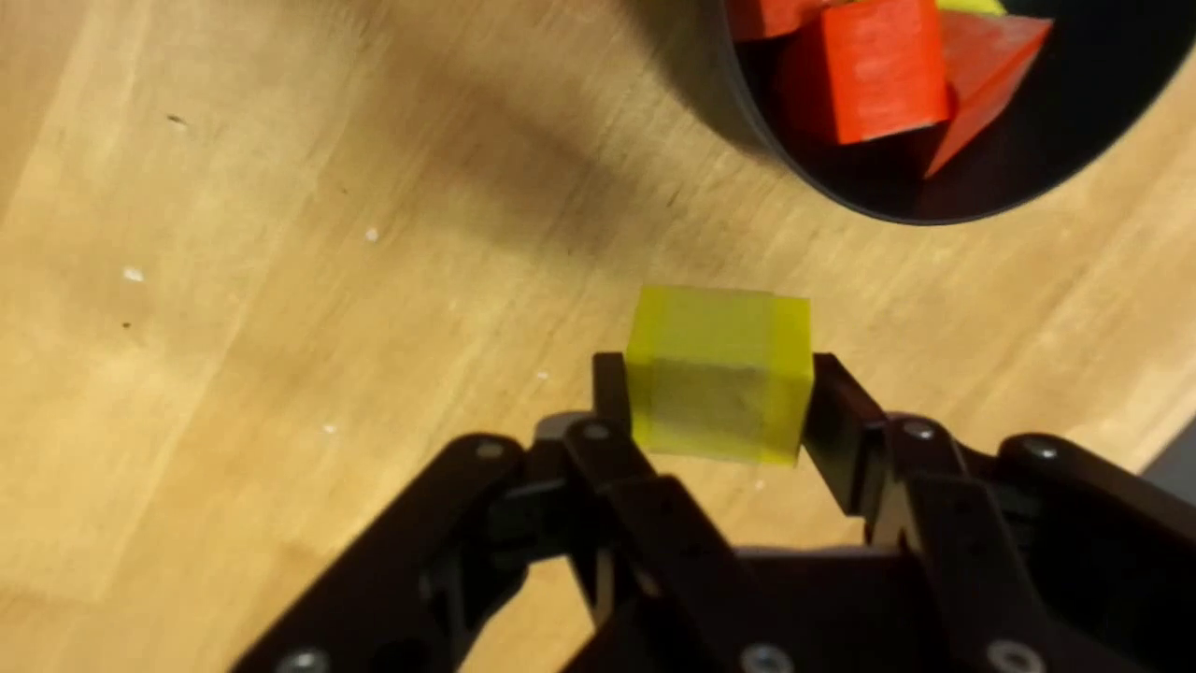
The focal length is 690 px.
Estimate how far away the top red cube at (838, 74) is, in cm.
21.6
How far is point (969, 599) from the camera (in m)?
0.076
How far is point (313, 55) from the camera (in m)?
0.225
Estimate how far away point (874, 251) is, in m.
0.301
